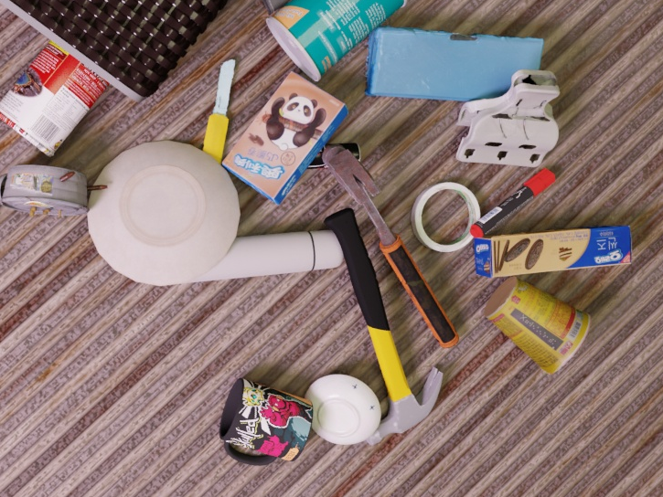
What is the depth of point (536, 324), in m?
1.086
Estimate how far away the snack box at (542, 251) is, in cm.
114.7
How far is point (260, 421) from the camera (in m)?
1.050
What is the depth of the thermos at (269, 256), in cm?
107.8
